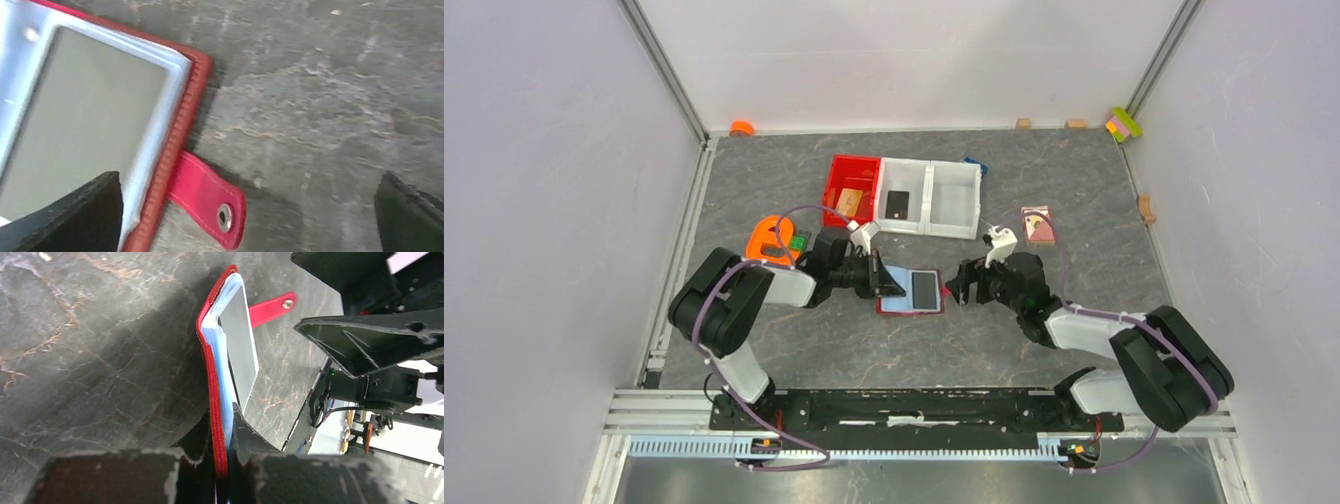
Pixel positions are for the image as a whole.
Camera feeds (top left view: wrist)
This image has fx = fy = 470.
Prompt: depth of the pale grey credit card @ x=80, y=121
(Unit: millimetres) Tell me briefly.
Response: In camera coordinates, the pale grey credit card @ x=80, y=121 has a depth of 198 millimetres.

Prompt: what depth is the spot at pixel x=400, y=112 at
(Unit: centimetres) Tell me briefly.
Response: The spot at pixel x=400, y=112 lies at roughly 17.1 centimetres from the camera.

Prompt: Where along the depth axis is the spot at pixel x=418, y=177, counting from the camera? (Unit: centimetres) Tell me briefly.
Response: The camera sees the spot at pixel x=418, y=177 at a depth of 16.4 centimetres.

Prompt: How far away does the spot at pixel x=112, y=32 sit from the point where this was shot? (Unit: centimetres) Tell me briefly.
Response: The camera sees the spot at pixel x=112, y=32 at a depth of 19.9 centimetres.

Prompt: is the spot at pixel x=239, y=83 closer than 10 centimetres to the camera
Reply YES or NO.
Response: NO

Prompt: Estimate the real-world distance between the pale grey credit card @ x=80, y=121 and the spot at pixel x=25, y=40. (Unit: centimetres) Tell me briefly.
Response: The pale grey credit card @ x=80, y=121 and the spot at pixel x=25, y=40 are 4.1 centimetres apart.

